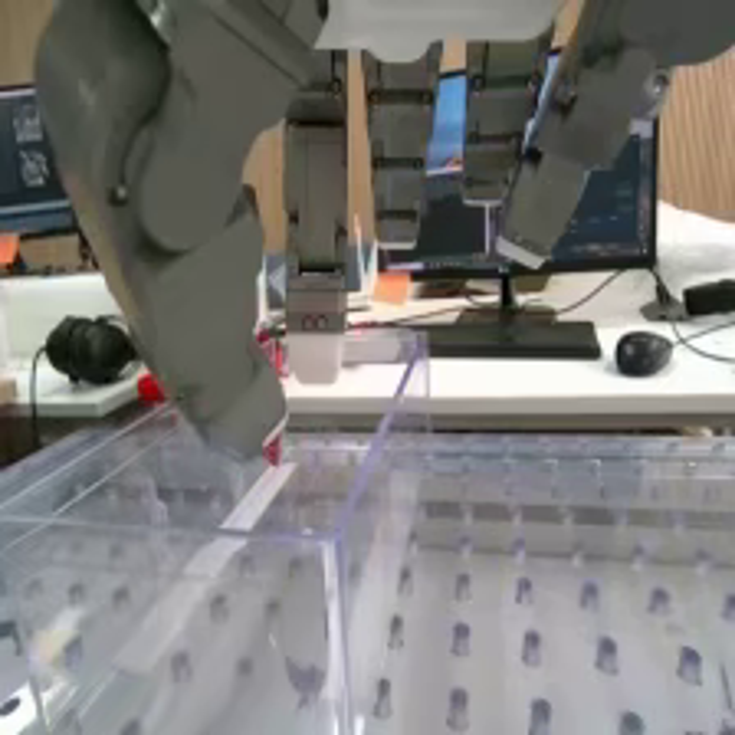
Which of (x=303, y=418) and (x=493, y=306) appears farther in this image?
(x=493, y=306)

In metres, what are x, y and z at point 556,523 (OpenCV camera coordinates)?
(0.090, 0.058, 0.219)

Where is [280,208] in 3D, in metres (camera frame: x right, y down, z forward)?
(-0.567, -0.734, 2.775)

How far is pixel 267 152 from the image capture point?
2752 mm

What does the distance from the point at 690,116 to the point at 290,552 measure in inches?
104.35

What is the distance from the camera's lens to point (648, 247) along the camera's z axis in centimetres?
81.7

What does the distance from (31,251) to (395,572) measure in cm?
270.9

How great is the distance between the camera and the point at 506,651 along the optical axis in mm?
155

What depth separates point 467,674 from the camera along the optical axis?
149mm

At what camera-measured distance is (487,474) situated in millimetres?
266

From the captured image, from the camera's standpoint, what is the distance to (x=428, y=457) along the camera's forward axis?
275 mm

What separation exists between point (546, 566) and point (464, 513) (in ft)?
0.161

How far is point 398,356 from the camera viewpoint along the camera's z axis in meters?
0.283

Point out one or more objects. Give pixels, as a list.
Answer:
- clear plastic container (162,631)

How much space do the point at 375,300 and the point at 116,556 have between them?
2.851ft

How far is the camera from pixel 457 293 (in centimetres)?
130.4

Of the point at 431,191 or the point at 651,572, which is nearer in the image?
the point at 651,572

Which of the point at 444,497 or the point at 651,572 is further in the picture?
the point at 444,497
